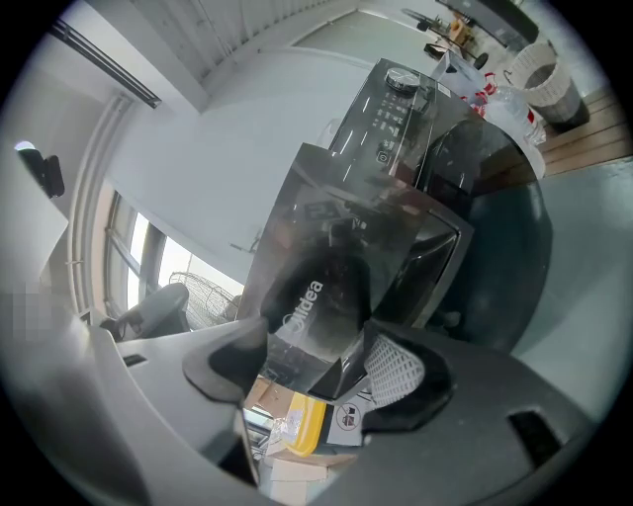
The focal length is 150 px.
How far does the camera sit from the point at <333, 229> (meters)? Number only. 0.097
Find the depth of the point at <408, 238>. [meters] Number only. 0.092
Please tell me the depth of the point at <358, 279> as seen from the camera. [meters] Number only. 0.098
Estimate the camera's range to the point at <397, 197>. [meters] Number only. 0.089
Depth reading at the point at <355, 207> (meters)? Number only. 0.094
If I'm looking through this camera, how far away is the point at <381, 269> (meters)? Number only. 0.096
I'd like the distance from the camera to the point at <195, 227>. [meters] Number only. 0.989
